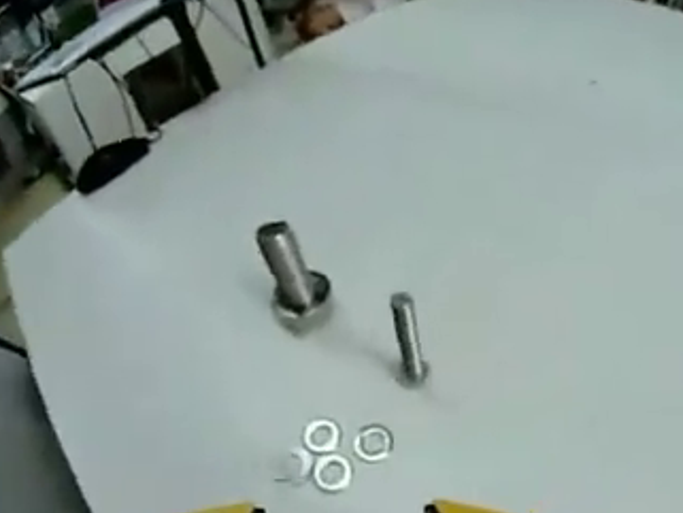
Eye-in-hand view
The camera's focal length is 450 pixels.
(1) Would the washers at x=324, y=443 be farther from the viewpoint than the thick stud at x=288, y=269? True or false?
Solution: false
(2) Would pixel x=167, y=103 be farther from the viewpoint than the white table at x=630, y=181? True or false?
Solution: true
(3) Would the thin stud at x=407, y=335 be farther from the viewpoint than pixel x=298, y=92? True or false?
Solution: false
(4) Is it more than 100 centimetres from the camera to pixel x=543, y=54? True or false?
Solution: false
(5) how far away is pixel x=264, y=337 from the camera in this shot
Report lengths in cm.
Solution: 26.6
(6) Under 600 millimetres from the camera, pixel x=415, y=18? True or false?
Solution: false
